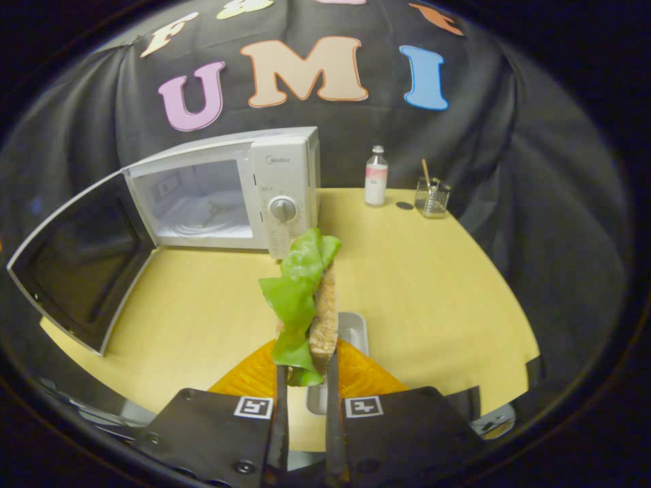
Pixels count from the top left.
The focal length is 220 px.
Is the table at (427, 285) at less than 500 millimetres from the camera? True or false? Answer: True
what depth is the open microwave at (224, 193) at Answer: The open microwave at (224, 193) sits about 597 millimetres away.
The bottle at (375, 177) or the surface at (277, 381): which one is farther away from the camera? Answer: It's the bottle at (375, 177).
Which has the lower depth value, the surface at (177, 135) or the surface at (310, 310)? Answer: The surface at (310, 310), it seems.
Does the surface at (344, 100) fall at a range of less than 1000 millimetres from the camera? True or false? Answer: True
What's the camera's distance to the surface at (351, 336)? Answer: Close to 264 millimetres.
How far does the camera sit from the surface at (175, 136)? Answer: About 551 millimetres.
